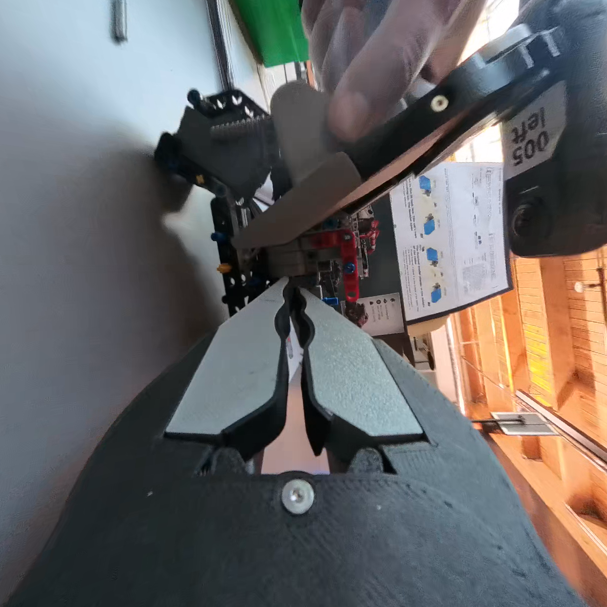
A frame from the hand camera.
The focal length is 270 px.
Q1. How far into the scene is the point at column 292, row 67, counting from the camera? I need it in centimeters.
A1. ~66.1 cm

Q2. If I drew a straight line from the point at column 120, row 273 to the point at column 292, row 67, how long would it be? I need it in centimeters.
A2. ~78.1 cm

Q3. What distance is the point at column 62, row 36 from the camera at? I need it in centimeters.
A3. ~10.0 cm

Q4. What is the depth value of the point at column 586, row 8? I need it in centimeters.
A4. ~11.9 cm

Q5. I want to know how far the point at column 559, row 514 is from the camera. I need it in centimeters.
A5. ~375.0 cm

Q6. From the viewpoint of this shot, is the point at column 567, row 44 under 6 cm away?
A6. no

